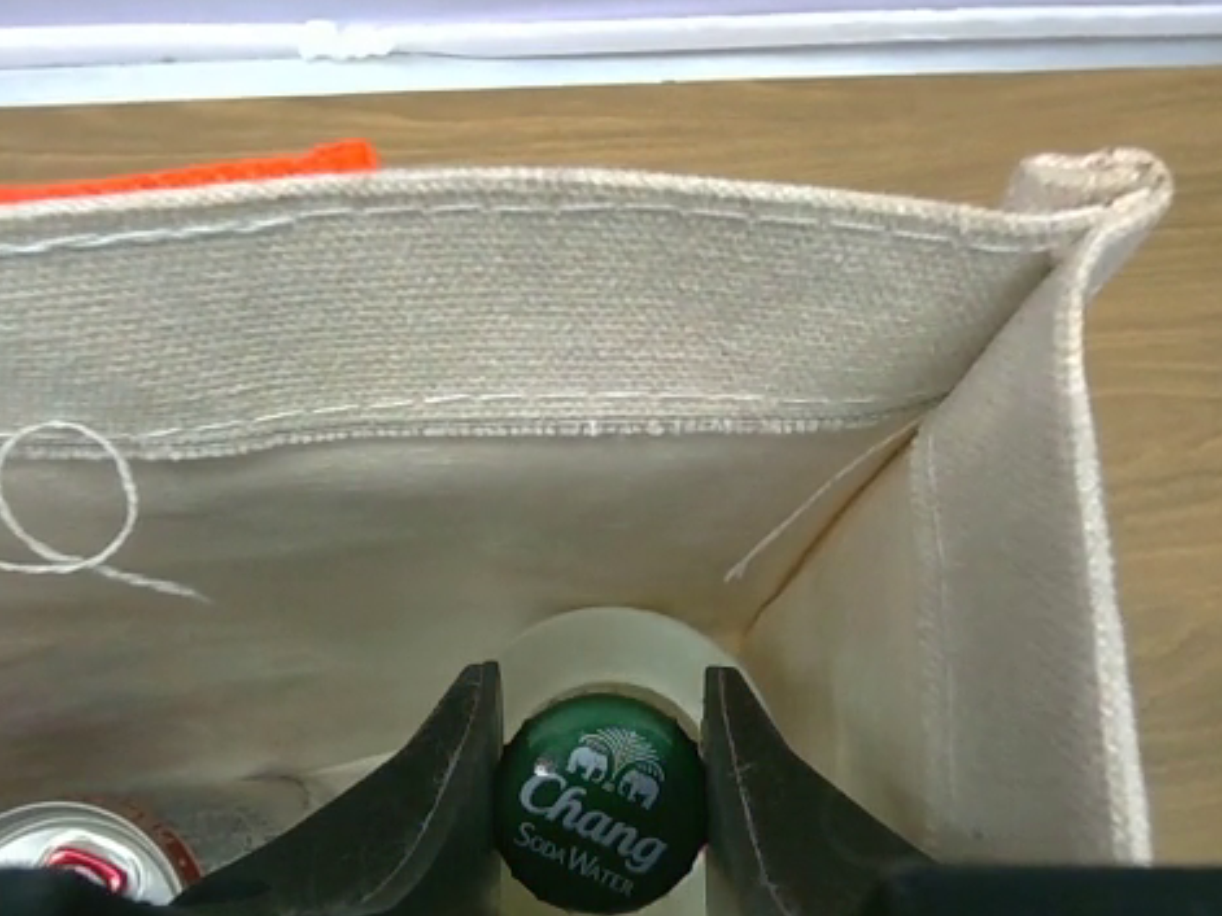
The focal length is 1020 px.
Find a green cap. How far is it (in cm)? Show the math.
Pixel: (603, 771)
Endpoints: (600, 694), (600, 912)
Span in the image = 912 − 694 = 218 px
True span ≈ 2.8 cm
Depth = focal length × true span ÷ span in the image = 1020 × 2.8 ÷ 218 = 13.1 cm
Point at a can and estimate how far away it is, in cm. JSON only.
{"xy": [146, 844], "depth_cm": 18.3}
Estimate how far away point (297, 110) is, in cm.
35.6
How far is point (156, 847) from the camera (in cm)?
18.2
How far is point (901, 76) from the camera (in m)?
0.371
